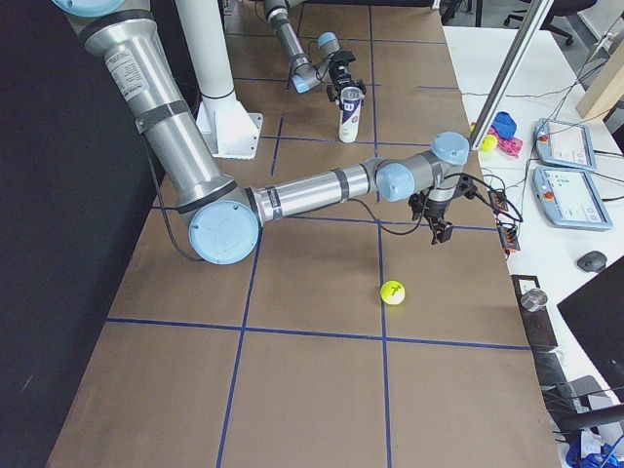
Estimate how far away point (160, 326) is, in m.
1.029
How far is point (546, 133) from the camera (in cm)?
161.5
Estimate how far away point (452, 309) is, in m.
1.057
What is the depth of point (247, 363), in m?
0.971
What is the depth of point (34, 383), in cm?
90.7
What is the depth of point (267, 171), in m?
1.370
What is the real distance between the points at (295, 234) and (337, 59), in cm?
64.6
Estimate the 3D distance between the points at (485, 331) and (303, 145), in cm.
92.5
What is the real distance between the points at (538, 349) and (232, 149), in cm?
123.3
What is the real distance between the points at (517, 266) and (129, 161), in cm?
124.3
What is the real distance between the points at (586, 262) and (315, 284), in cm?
94.9
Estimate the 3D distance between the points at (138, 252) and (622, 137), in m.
2.354
